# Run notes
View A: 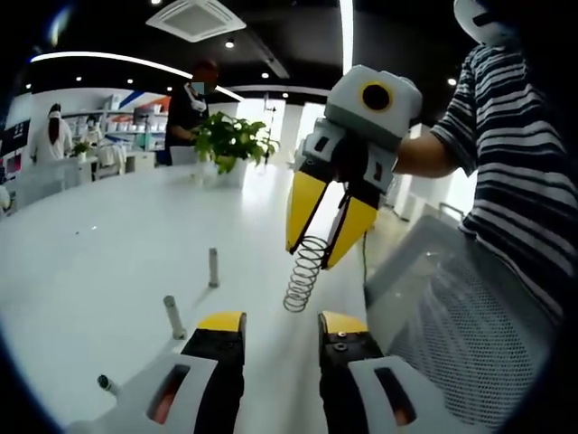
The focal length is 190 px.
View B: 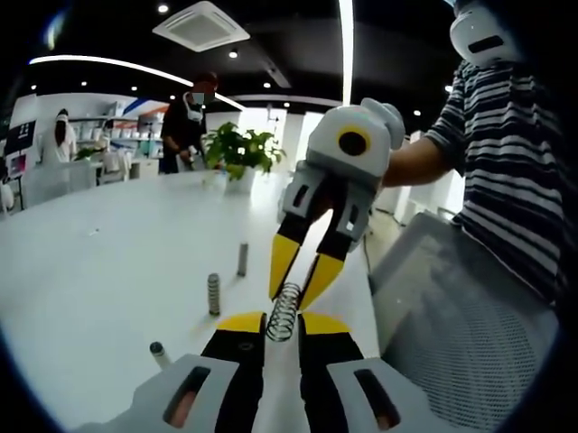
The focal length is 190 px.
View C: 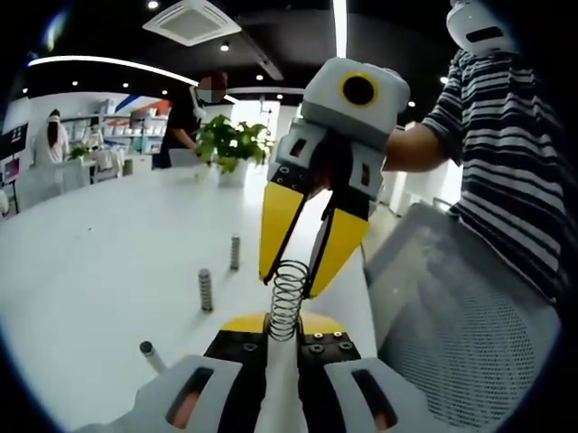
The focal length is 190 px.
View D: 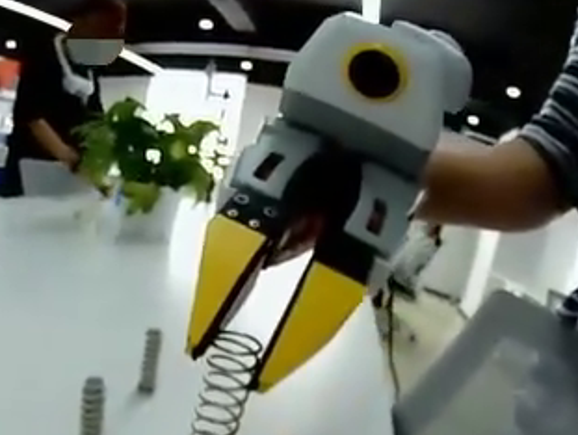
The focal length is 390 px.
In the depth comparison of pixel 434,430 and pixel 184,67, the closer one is pixel 434,430.
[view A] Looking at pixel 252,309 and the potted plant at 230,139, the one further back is the potted plant at 230,139.
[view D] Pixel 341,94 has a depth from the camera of 0.179 metres.
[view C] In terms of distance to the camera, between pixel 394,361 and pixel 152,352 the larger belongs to pixel 394,361.
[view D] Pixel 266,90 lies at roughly 5.415 metres from the camera.
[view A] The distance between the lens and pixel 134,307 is 0.167 metres.
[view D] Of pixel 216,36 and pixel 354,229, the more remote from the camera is pixel 216,36.
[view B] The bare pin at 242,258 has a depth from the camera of 0.283 metres.
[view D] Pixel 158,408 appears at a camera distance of 0.263 metres.
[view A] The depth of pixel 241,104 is 4.841 metres.
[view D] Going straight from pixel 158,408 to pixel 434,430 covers 0.253 metres.
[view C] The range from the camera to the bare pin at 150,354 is 0.083 metres.
